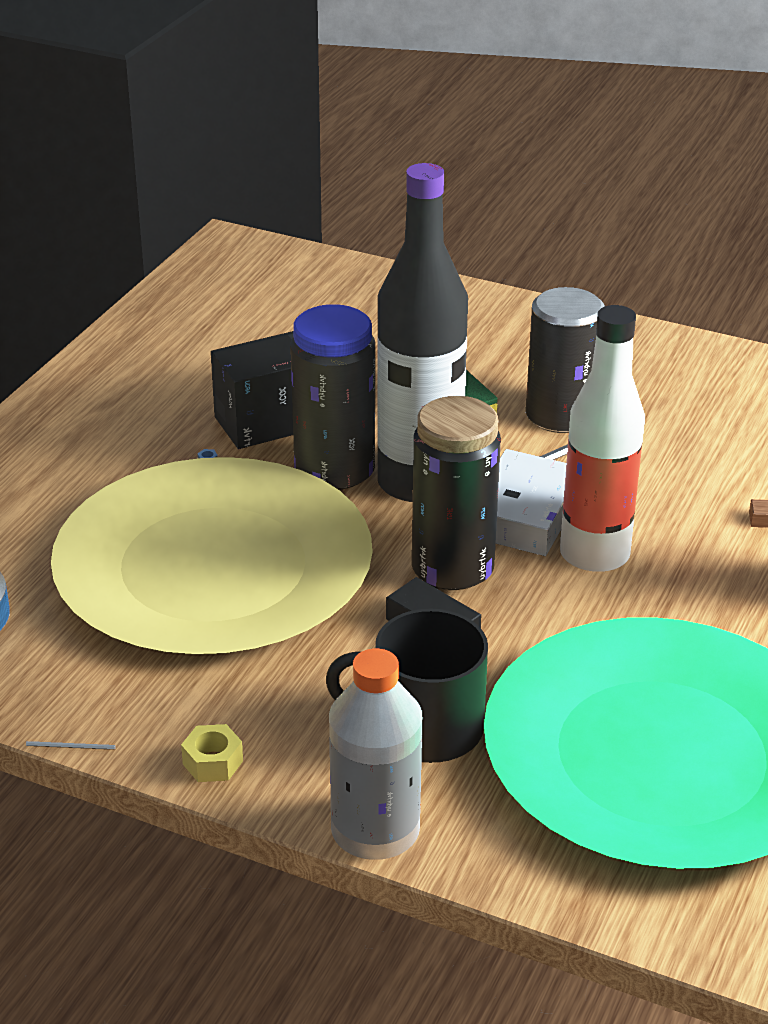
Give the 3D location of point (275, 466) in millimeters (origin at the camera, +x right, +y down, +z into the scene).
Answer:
(-96, -40, 1623)

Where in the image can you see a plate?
(639, 740)

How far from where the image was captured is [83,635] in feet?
4.806

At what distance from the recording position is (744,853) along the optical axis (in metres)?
1.253

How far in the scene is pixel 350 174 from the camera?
397.1cm

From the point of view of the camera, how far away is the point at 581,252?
3.692 meters

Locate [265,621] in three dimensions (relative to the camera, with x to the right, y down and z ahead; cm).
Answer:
(-9.5, 8.8, 146.4)

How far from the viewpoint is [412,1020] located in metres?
2.170

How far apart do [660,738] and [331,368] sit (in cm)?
42.3

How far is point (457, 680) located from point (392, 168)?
282.6cm

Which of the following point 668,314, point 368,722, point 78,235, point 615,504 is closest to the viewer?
point 368,722

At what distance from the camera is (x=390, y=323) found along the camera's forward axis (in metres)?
1.516

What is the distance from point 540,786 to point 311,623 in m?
0.244

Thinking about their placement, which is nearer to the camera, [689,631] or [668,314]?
[689,631]

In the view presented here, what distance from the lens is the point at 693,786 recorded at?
1326mm

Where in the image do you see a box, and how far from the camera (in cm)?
[529,501], 156.4 cm

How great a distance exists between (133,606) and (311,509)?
189 millimetres

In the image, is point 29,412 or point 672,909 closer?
point 672,909

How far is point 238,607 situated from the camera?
4.881 feet
